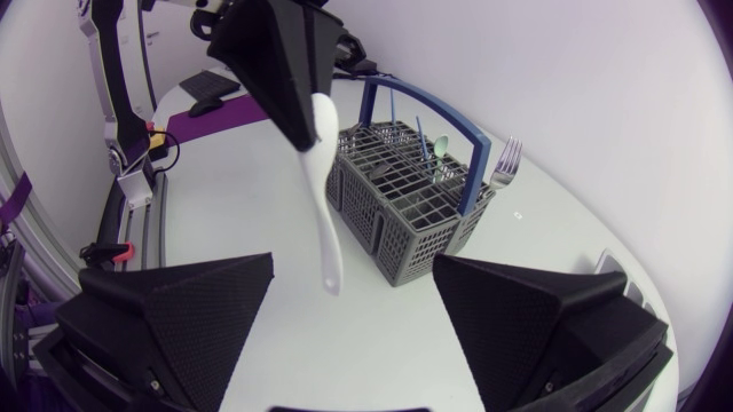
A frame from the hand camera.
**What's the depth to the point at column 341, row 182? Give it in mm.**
375

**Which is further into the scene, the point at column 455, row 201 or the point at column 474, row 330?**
point at column 455, row 201

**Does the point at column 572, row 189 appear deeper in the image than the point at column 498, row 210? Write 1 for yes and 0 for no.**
1

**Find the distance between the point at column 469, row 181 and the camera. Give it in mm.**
249

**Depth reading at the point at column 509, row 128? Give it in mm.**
676

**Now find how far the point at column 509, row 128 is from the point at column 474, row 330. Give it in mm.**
784

